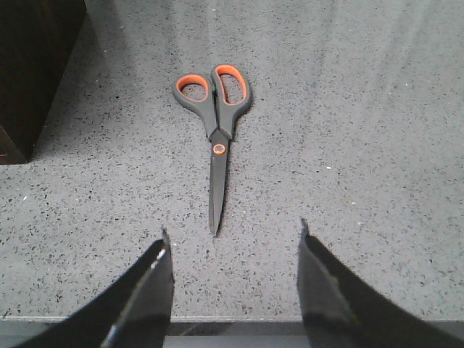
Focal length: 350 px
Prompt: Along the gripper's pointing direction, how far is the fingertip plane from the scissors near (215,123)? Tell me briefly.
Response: It's 0.22 meters.

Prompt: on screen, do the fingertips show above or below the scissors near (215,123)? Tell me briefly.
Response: In the 2D image, the fingertips are below the scissors near (215,123).

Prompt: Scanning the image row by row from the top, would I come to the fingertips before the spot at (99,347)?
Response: Yes.

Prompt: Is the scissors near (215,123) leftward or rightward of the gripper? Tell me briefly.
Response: Left, I think.

